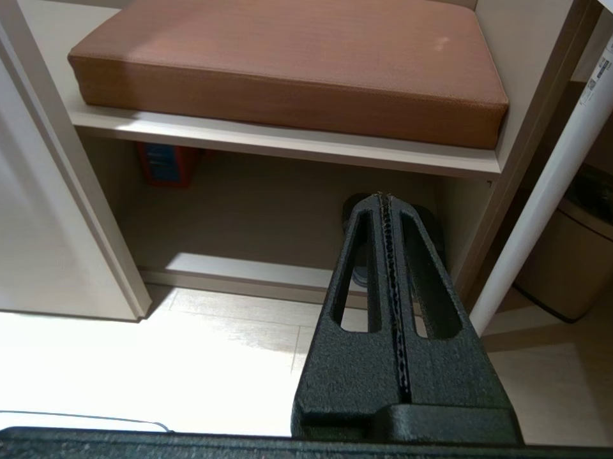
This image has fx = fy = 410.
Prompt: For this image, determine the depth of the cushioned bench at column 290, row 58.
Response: Roughly 650mm.

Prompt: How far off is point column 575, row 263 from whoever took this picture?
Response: Roughly 804mm.

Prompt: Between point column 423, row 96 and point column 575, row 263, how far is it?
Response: Roughly 512mm.

